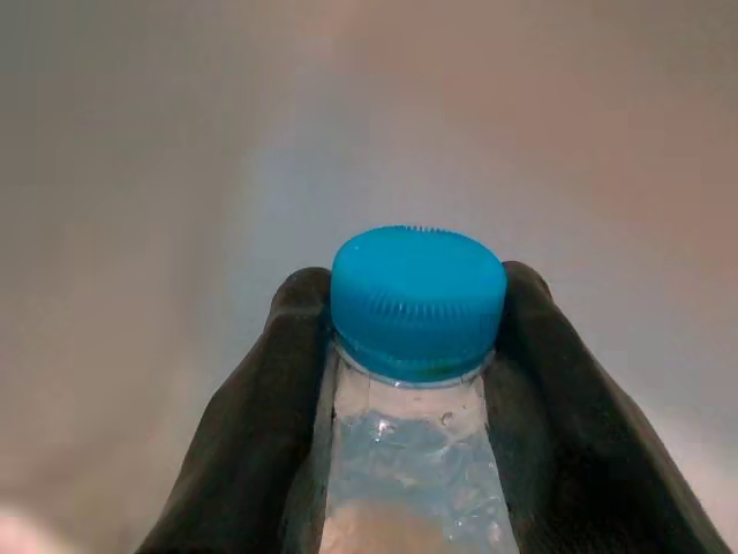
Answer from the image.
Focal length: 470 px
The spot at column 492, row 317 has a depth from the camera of 74mm.
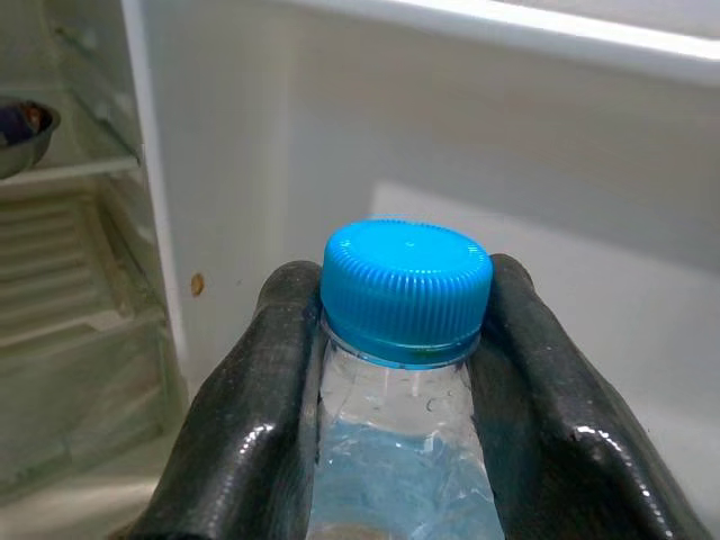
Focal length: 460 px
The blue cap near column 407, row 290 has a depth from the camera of 68mm.
